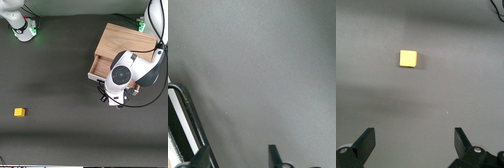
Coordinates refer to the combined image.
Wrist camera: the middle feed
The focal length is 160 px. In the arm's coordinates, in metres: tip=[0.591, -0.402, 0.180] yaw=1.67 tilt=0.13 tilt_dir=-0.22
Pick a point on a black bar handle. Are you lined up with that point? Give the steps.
Black bar handle: pixel (190, 118)
Spot straight below the gripper: (247, 109)
Error right in the image ≈ -0.062 m
Error up in the image ≈ 0.033 m (measured in the arm's xy plane; from this camera angle, the point appears below the landing spot)
Image right, in the arm's axes = (cos(yaw), sin(yaw)) = (cos(1.67), sin(1.67)) = (-0.099, 0.995)
Image up, in the arm's axes = (-sin(yaw), cos(yaw)) = (-0.995, -0.099)
Move = error right × image right + error up × image up = -0.062 × (-0.099, 0.995) + 0.033 × (-0.995, -0.099) = (-0.027, -0.065) m
Target = tip + move = (0.591, -0.402) + (-0.027, -0.065) = (0.564, -0.467) m
Distance to move = √((-0.027)² + (-0.065)²) = 0.070 m
Lined up (within 0.02 m)? 0.070 ≥ 0.02, so no
